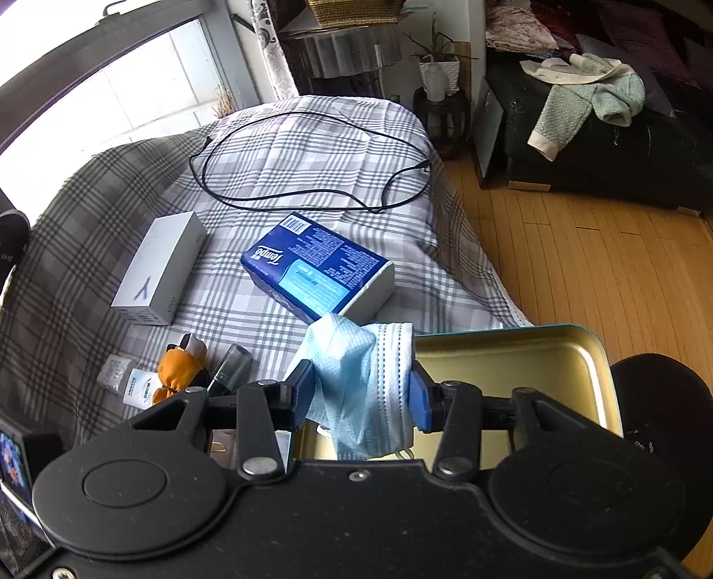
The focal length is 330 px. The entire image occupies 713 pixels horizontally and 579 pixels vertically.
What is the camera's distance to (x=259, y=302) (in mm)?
414

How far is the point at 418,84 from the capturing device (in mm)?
993

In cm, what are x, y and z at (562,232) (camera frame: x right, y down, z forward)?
(62.5, -17.9, 87.9)

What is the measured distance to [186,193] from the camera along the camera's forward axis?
582mm

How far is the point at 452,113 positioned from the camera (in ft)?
3.309

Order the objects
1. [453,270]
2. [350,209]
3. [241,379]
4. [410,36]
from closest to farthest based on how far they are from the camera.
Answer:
[241,379] → [350,209] → [453,270] → [410,36]

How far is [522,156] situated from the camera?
2.833 feet

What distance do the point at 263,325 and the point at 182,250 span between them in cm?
19.1

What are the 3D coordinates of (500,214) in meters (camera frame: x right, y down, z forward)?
(0.441, -0.241, 0.960)

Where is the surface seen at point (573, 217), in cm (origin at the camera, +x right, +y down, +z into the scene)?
(69.7, -23.9, 90.7)

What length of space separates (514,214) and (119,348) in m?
1.063

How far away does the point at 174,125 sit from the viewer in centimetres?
237.2

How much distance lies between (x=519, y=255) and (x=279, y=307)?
28.64 inches

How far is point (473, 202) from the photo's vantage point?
1006 mm

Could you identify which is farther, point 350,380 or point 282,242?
point 282,242

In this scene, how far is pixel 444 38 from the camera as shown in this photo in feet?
2.870

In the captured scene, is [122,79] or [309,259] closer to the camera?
[309,259]

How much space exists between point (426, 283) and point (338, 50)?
2.352ft

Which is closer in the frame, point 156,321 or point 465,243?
point 156,321

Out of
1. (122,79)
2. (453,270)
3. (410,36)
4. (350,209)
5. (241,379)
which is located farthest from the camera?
(122,79)

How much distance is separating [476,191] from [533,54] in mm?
571

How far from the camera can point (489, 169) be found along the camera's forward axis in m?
0.961

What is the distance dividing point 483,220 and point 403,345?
36.82 inches
